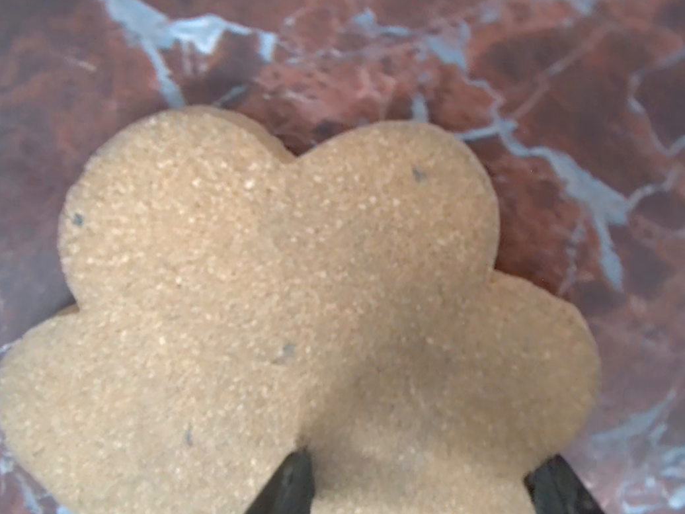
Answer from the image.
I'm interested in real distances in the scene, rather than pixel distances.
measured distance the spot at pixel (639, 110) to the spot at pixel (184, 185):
8.3 centimeters.
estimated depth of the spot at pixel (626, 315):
8.2 centimeters.
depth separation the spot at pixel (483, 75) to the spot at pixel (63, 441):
3.9 centimeters.
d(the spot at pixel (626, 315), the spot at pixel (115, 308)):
10.2 centimeters.
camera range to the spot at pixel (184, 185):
8.7 centimeters.
